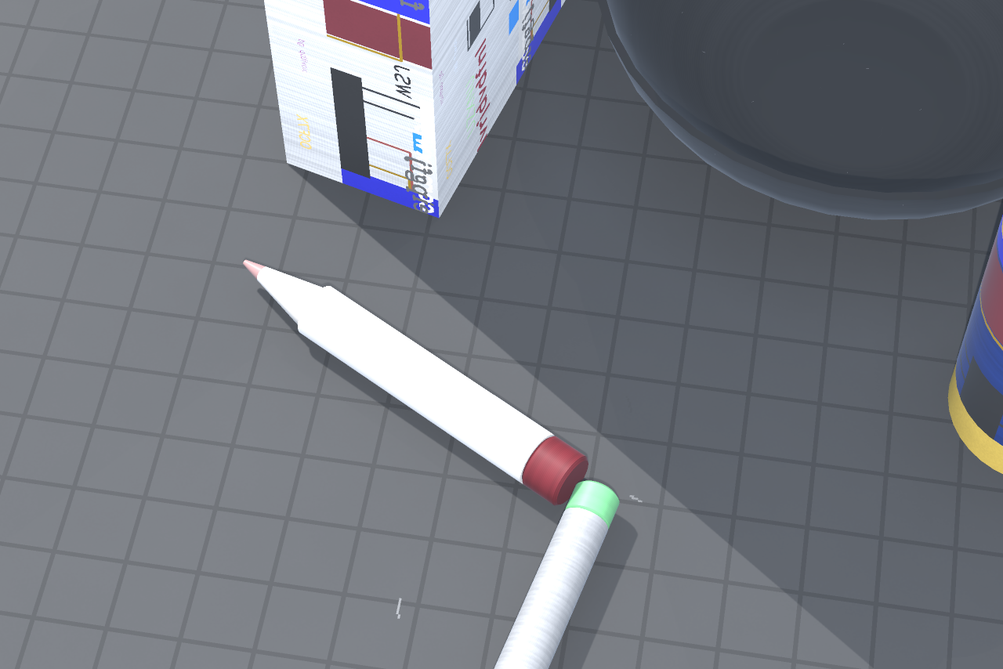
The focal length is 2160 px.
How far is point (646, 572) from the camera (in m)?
0.673
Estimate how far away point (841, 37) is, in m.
0.788
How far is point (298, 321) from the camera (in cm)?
71.2
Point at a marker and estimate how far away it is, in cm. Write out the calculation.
Pixel: (429, 385)
Endpoints: (395, 397), (426, 350)
Apparent size = √((426 - 395)² + (397 - 350)²) = 56 px
Actual size ≈ 1.8 cm
Distance = focal length × actual size / apparent size = 2160 × 1.8 / 56 = 69.4 cm
